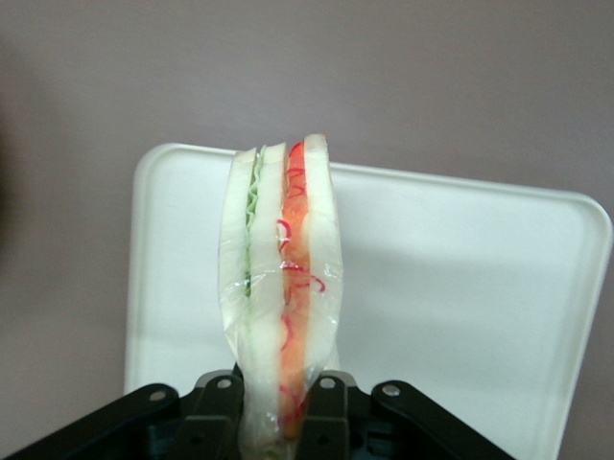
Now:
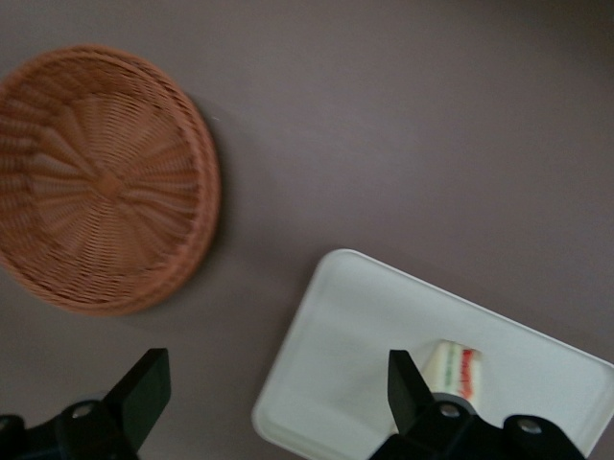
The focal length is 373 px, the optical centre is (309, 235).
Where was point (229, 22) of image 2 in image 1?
out of view
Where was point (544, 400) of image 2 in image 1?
[507, 279]
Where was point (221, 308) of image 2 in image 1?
[44, 285]
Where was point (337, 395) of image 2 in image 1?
hidden
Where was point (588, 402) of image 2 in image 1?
[566, 264]
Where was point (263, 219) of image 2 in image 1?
[55, 146]
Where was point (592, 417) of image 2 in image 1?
[576, 282]
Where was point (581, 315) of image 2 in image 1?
[523, 146]
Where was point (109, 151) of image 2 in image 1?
out of view
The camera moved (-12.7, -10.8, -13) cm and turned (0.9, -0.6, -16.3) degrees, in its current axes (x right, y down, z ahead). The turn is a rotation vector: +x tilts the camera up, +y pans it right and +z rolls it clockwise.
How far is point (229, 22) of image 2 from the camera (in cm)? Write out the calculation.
In image 1: out of view, so can't triangulate
Depth by eye: about 42.4 cm
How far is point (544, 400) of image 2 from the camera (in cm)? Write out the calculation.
In image 1: (507, 279)
Lens distortion: small
With the camera's turn undone = (507, 279) rotated by (-0.9, 0.6, 16.3) degrees = (491, 340)
Disparity in y = 340 - 400 = -60 px
Pixels from centre = 340 - 235 = 105 px
Depth = (focal length * move down - pixels from centre * move ahead) / disparity = (373 * (-10.8) - 105 * (-13)) / (-60) = (-4028.4 - (-1365)) / (-60) = -2663.4 / (-60) = 44.4 cm
